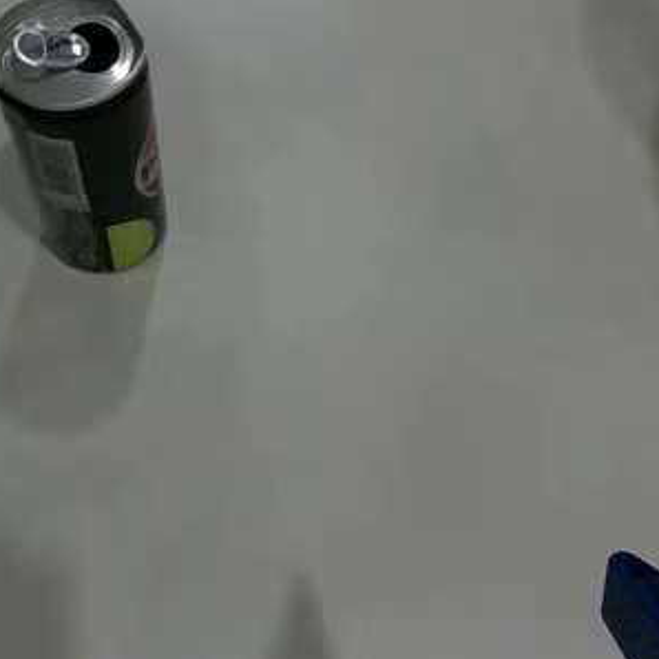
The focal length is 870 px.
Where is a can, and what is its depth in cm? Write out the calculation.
Pixel: (76, 93)
Opposite edges: (21, 152), (152, 110)
Size in pixels = √((152 - 21)² + (152 - 110)²) = 138 px
Actual size ≈ 4.7 cm
Distance = focal length × actual size / size in pixels = 870 × 4.7 / 138 = 29.6 cm
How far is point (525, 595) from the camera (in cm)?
31.1
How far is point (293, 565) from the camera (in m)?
0.31
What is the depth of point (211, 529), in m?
0.31
